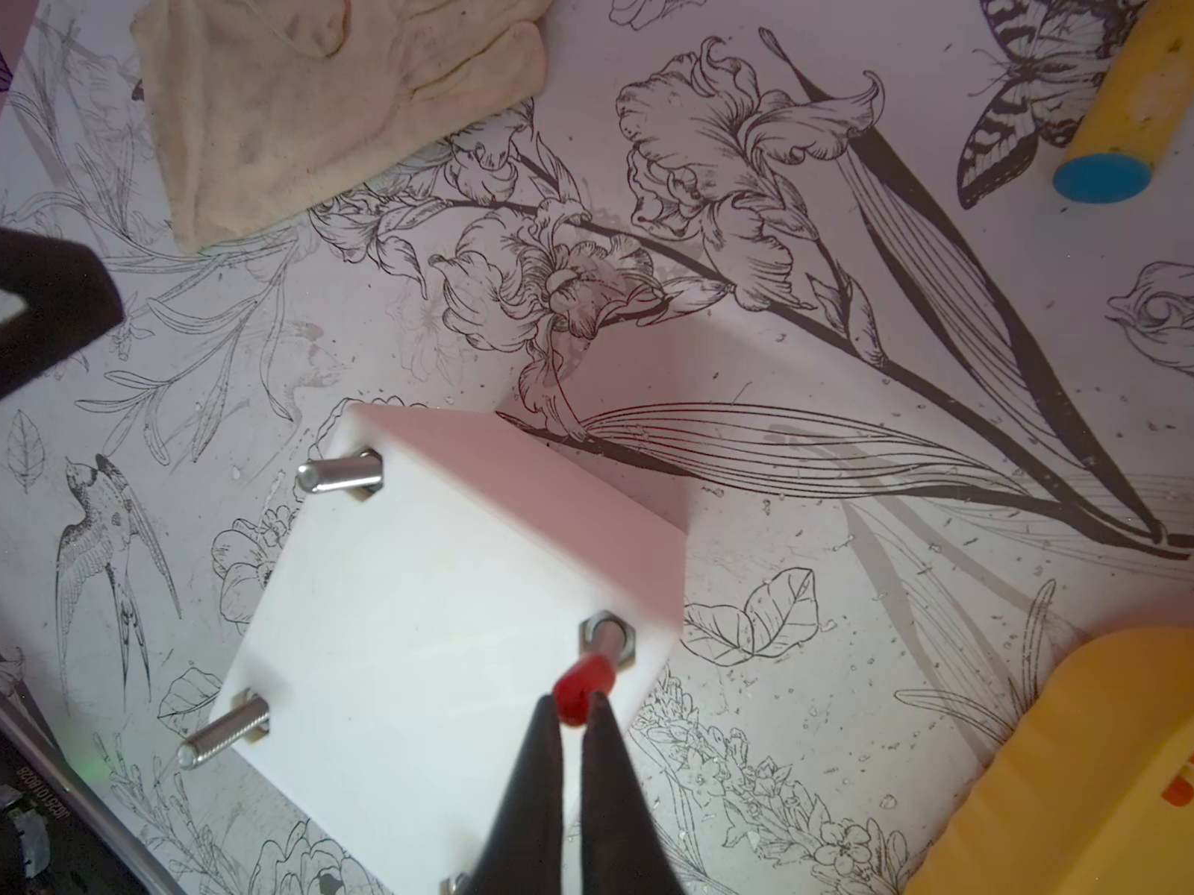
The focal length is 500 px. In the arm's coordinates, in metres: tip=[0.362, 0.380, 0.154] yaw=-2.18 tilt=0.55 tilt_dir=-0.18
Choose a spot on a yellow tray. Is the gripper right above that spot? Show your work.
Yellow tray: at (1135, 793)
Where the gripper would land: (599, 663)
Offset right in the picture ≈ 0.138 m
Offset up in the picture ≈ -0.037 m
Picture right, in the arm's axes = (cos(yaw), sin(yaw)) = (cos(-2.18), sin(-2.18)) = (-0.572, -0.820)
Picture up, in the arm's axes = (-sin(yaw), cos(yaw)) = (0.820, -0.572)
Move = offset right · picture right + offset up · picture up = 0.138 · (-0.572, -0.820) + (-0.037) · (0.820, -0.572) = (-0.109, -0.092) m
New position = tip + move = (0.362, 0.380) + (-0.109, -0.092) = (0.253, 0.288) m
Length of the move = √((-0.109)² + (-0.092)²) = 0.143 m
Lined up (within 0.02 m)? 0.143 ≥ 0.02, so no
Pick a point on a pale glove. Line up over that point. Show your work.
Pale glove: at (294, 95)
Where the gripper would land: (599, 663)
Offset right in the picture ≈ -0.183 m
Offset up in the picture ≈ 0.225 m
Picture right, in the arm's axes = (cos(yaw), sin(yaw)) = (cos(-2.18), sin(-2.18)) = (-0.572, -0.820)
Picture up, in the arm's axes = (-sin(yaw), cos(yaw)) = (0.820, -0.572)
Move = offset right · picture right + offset up · picture up = -0.183 · (-0.572, -0.820) + 0.225 · (0.820, -0.572) = (0.289, 0.021) m
New position = tip + move = (0.362, 0.380) + (0.289, 0.021) = (0.651, 0.401) m
Length of the move = √(0.289² + 0.021²) = 0.290 m
Lined up before moving (within 0.02 m)? 0.290 ≥ 0.02, so no
